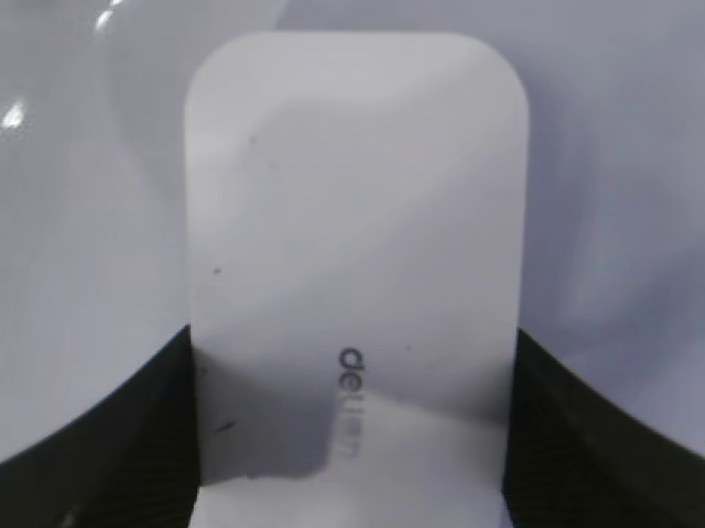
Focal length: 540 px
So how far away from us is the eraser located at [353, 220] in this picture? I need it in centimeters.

It's 9.8 cm away.

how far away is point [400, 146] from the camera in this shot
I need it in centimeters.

About 9.7 cm from the camera.

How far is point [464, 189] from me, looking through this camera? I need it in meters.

I'd estimate 0.097 m.

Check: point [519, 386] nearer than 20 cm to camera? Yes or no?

Yes

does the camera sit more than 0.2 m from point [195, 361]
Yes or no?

No

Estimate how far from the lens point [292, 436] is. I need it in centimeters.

Estimated at 10.3 cm.

